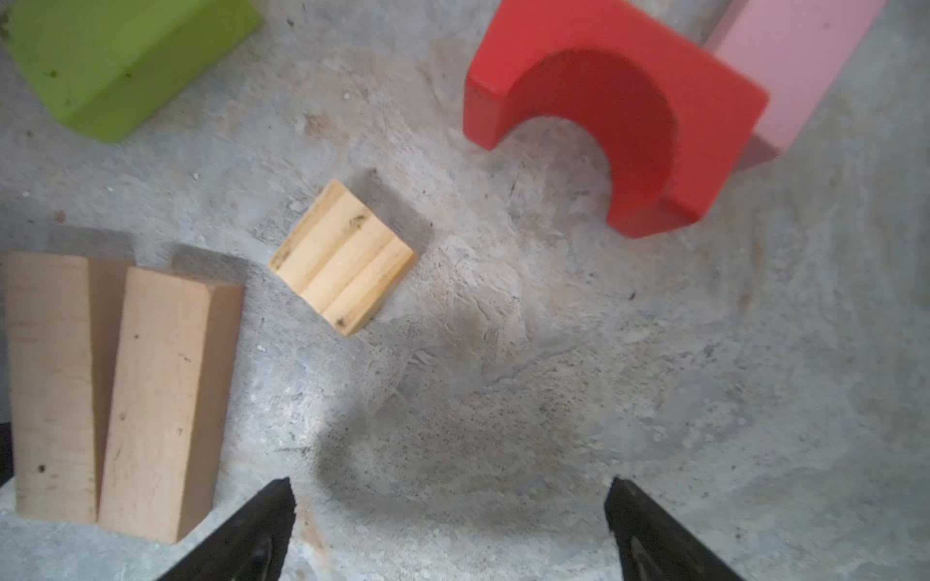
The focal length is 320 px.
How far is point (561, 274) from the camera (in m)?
0.103
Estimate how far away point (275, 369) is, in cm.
10.7
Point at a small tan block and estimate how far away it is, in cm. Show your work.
Position in the image: (340, 261)
Edges: (300, 221), (385, 298)
Span in pixels = sqrt((385 - 300)^2 + (298 - 221)^2) = 115 px
Physical span: about 3.0 cm
Distance from the camera = focal length * physical span / span in pixels = 320 * 3.0 / 115 = 8.3 cm
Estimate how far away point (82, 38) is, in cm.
8.5
